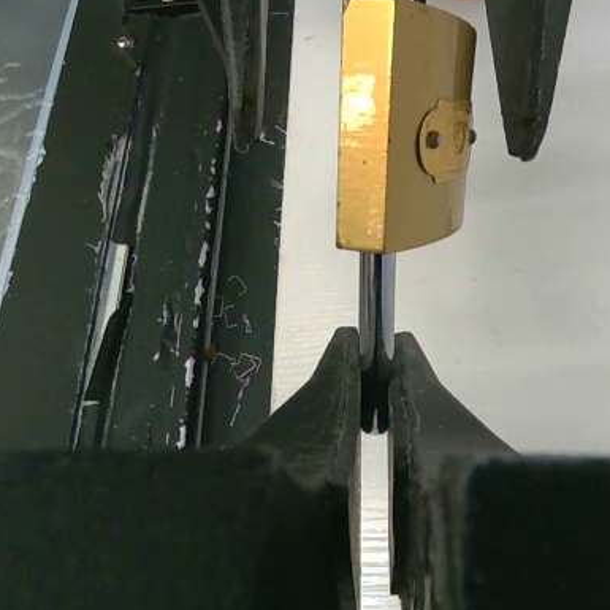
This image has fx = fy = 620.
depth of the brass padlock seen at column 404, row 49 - 9.5 cm.
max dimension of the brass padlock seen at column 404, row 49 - 3.9 cm.
